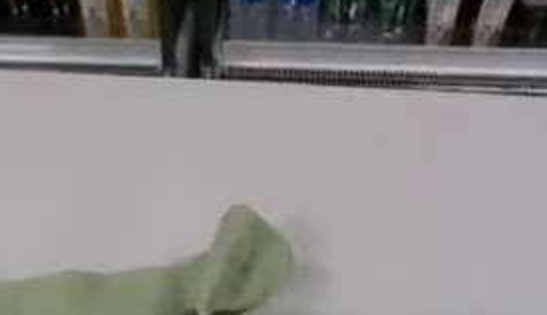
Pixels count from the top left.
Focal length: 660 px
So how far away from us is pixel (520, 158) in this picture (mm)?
Pixel (520, 158) has a depth from the camera of 289mm.

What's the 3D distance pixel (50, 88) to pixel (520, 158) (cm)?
The segment joining pixel (50, 88) and pixel (520, 158) has a length of 21.6cm.

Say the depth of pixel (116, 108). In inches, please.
Pixel (116, 108) lies at roughly 12.0in from the camera.

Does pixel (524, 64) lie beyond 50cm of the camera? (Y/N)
Y.

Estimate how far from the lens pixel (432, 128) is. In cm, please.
Relative to the camera, pixel (432, 128) sits at a depth of 30.2cm.

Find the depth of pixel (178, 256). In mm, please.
From the lens, pixel (178, 256) is about 240mm away.

